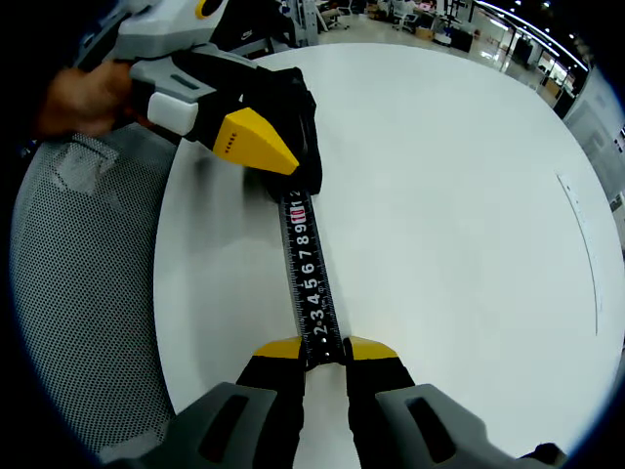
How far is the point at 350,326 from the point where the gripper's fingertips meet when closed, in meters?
0.017

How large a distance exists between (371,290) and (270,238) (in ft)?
0.272

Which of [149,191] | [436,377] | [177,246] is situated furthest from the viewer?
[149,191]

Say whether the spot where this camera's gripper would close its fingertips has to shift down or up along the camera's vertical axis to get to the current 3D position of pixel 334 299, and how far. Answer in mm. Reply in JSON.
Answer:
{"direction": "up", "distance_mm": 22}

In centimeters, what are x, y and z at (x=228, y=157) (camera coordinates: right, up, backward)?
(-5.1, 4.6, -10.0)

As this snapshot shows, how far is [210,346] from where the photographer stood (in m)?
0.129

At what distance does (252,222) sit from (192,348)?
0.118 metres

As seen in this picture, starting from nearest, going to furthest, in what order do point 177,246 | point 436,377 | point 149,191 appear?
point 436,377 → point 177,246 → point 149,191

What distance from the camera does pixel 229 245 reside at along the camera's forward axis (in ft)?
0.512

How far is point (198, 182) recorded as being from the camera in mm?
185

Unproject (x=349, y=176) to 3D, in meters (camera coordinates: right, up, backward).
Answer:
(0.025, 0.055, -0.169)

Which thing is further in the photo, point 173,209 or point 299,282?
point 173,209

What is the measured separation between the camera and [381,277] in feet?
0.453

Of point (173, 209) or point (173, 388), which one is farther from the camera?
point (173, 209)

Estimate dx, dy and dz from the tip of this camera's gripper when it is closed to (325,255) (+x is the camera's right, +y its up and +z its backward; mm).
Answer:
(0, 52, -21)

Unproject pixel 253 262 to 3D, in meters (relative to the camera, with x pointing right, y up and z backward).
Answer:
(-0.050, -0.016, -0.150)

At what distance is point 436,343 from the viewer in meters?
0.117

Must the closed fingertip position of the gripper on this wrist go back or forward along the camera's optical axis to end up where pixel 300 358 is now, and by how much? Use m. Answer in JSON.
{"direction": "back", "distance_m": 0.043}

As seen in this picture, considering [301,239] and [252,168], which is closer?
[301,239]

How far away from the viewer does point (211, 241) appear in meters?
0.159

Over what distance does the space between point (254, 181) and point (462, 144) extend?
23.1cm

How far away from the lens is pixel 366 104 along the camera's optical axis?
0.680 ft

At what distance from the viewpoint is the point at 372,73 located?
24.2 cm

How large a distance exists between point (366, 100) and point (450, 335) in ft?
0.868

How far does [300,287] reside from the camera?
12.3 cm

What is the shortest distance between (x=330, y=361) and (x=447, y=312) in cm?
9.0
